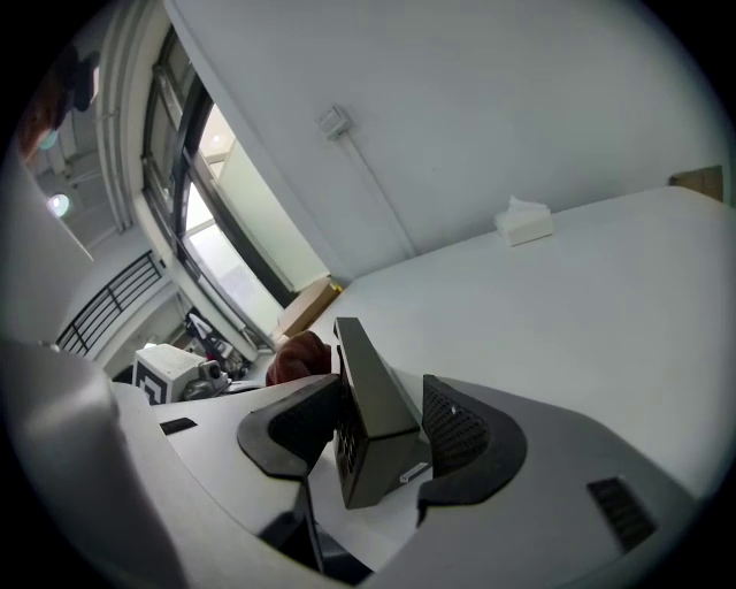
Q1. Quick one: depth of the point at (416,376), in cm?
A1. 20.7 cm.

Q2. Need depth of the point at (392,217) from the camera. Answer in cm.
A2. Maybe 54.6 cm.

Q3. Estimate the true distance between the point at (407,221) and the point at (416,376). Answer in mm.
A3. About 475 mm.

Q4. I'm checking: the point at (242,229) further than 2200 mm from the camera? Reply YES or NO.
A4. NO

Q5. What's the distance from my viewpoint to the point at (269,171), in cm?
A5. Somewhere near 55.2 cm.

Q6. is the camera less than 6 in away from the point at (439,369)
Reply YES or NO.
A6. NO

